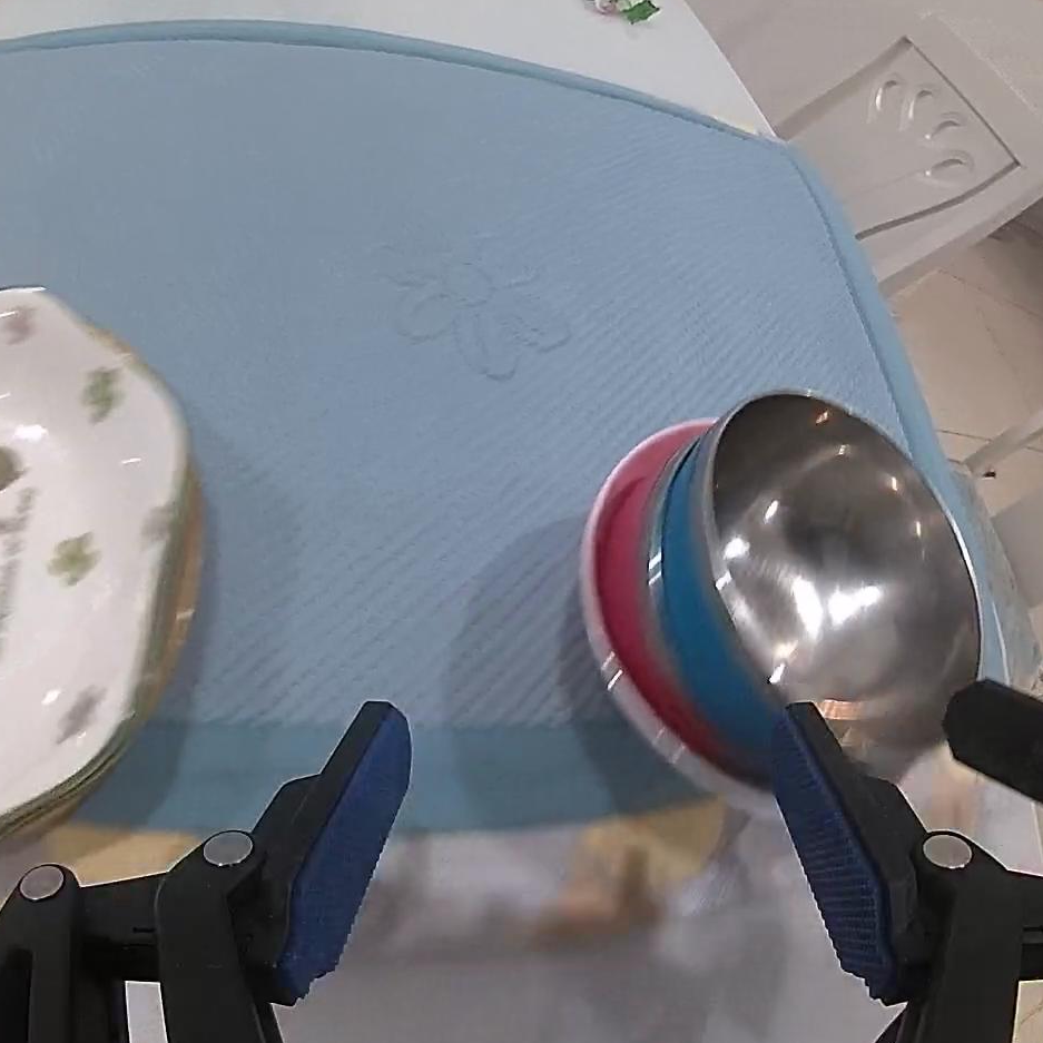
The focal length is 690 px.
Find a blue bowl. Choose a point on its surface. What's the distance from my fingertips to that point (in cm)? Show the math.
Where the fingertips would meet: at (584, 720), depth ≈ 13.1 cm
Blue bowl: at (714, 676), depth ≈ 15.6 cm
Forward = object depth - fingertip depth = 15.6 - 13.1 = 2.5 cm
Right of the fingertips ≈ 3.0 cm
Down from the fingertips ≈ -0.3 cm
Total distance = √(forward² + right² + down²) = √(2.5² + 3.0² + (-0.3)²) = 3.9 cm
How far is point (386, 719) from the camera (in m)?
0.110
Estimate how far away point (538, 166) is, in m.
0.359
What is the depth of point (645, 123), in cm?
42.5
